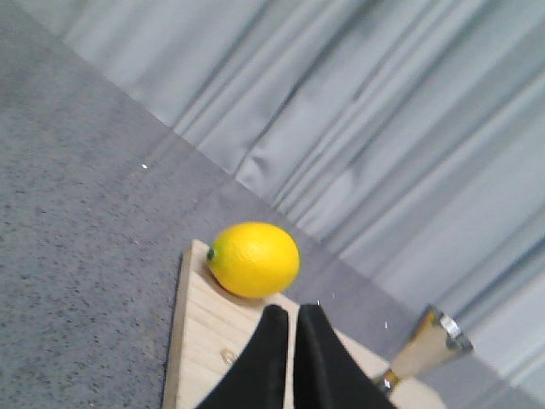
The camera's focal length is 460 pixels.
Input: On which side, left or right, of the fingers is the jigger @ (426, 349)?
Output: right
Input: fingertips to the jigger @ (426, 349), forward component along the approach axis only, in inches?
Output: 7.5
Input: Based on the wrist camera, what up or down move of the end effector aligns it with the jigger @ (426, 349), in inches? Count down as positive.
Output: +5.9
Input: Checking alignment with the lemon @ (255, 259): does the arm go left or right?
Output: left
Input: How far must the jaws travel forward to reach the level of the lemon @ (255, 259), in inches?
Output: 9.4
